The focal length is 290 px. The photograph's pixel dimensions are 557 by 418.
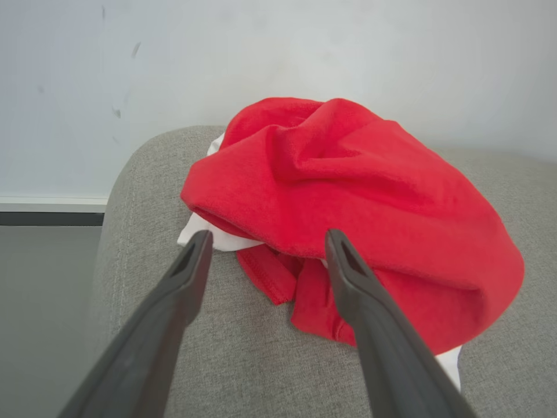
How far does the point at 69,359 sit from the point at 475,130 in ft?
2.462

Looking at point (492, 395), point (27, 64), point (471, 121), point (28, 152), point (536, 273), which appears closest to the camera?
point (492, 395)

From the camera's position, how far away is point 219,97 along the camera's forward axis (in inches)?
15.80

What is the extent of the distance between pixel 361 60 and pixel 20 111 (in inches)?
18.34

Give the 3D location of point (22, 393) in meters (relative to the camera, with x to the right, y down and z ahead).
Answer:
(-0.346, 0.248, 0.341)

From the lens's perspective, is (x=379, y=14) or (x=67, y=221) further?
(x=67, y=221)

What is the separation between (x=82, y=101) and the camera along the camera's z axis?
37.9 centimetres

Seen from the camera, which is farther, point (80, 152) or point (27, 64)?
point (80, 152)

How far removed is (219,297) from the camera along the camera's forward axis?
16.0 cm

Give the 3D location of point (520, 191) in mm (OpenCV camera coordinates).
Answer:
(251, -18, 284)

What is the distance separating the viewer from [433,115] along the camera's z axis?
1.521ft

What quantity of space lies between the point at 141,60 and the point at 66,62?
0.090 metres

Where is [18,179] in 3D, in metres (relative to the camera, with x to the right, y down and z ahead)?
(-0.424, -0.049, 0.448)

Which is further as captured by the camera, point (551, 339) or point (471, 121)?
point (471, 121)

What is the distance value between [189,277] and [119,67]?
378mm

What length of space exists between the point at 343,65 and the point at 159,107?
0.260m

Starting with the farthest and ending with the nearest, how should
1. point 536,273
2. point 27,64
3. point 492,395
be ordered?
1. point 27,64
2. point 536,273
3. point 492,395

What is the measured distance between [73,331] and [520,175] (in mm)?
640

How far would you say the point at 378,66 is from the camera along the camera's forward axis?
397 mm

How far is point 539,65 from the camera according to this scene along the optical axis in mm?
415

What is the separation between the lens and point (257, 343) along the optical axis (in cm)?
14.2

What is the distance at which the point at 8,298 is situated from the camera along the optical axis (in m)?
0.412

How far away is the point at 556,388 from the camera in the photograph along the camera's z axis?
0.140m
